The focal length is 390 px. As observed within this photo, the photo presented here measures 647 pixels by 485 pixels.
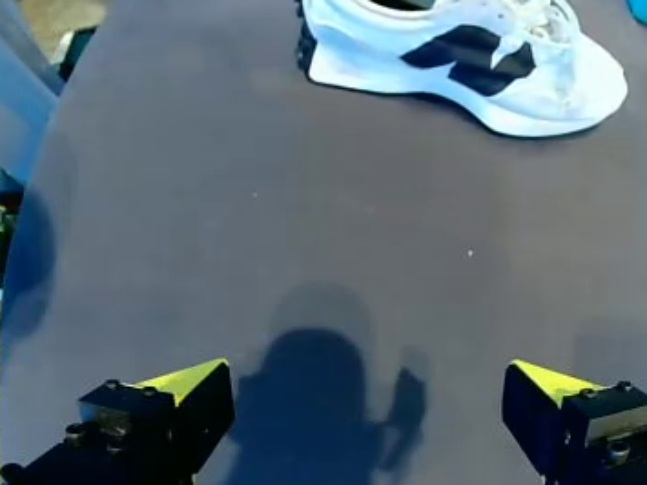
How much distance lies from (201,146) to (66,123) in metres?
0.158

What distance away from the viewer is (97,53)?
0.312 metres

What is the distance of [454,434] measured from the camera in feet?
0.785

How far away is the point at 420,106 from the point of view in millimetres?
290

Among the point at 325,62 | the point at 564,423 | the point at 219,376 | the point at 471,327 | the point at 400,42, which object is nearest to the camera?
the point at 564,423

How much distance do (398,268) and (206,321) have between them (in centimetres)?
14.1

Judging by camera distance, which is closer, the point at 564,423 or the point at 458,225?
the point at 564,423

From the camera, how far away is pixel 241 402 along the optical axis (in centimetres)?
24.8

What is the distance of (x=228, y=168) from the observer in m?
0.283

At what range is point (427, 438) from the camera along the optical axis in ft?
0.786

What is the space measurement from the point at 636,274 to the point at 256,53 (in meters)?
0.393

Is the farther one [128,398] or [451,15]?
[451,15]

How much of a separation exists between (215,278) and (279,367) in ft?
0.251

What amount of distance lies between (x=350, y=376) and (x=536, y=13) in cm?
29.1

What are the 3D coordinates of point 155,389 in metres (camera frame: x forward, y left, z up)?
(0.085, 0.043, -0.037)

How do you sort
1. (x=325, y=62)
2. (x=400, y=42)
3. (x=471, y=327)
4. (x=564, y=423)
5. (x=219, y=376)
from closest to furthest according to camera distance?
1. (x=564, y=423)
2. (x=219, y=376)
3. (x=400, y=42)
4. (x=471, y=327)
5. (x=325, y=62)

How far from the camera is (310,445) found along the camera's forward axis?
9.50 inches

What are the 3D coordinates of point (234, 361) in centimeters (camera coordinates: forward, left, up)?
(25.4, 6.4, -8.3)

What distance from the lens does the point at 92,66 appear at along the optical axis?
0.309m

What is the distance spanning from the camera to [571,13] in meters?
0.210

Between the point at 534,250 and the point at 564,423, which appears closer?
the point at 564,423

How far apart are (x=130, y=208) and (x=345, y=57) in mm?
204

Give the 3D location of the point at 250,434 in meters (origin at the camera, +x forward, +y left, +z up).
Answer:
(0.244, 0.054, -0.135)
